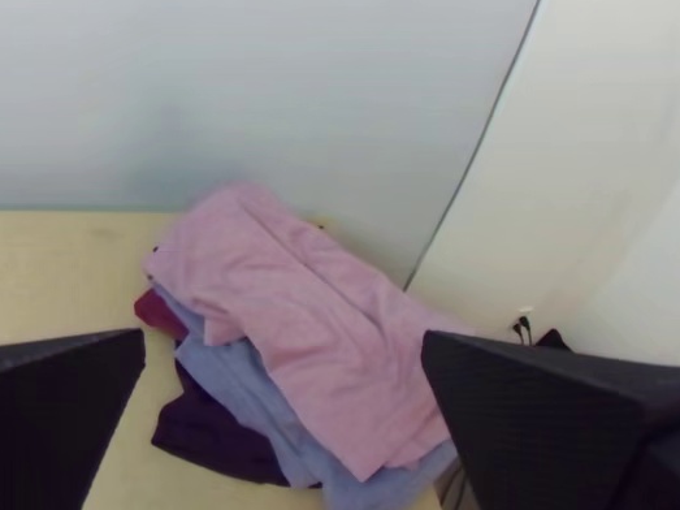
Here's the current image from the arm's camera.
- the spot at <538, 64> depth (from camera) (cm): 65
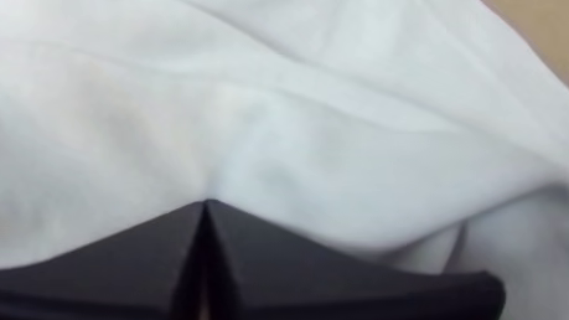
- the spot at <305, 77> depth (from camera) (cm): 12
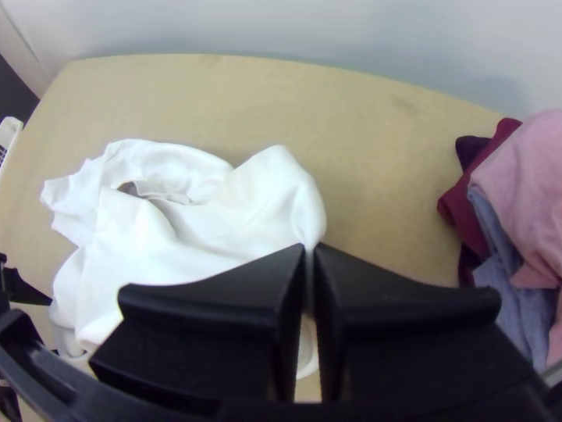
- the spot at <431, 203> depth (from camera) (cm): 25
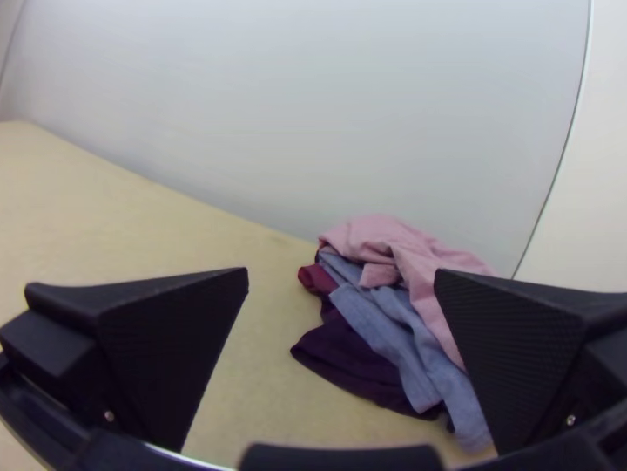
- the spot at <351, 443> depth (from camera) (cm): 19
